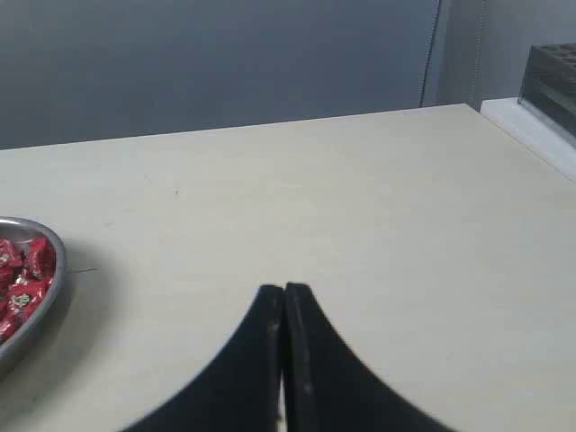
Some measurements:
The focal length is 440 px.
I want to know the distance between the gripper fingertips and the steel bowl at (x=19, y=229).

392 millimetres in a straight line.

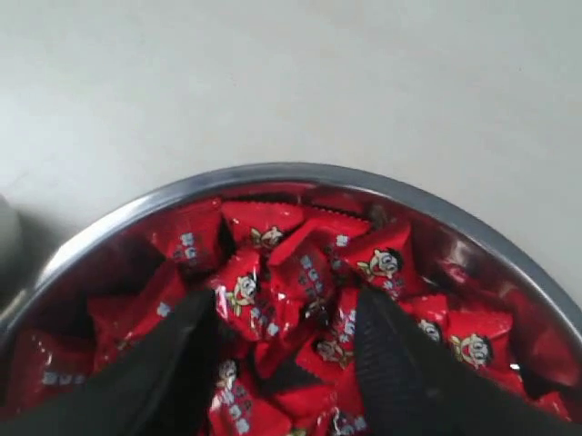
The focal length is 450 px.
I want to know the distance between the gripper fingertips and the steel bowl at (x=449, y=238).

73 millimetres in a straight line.

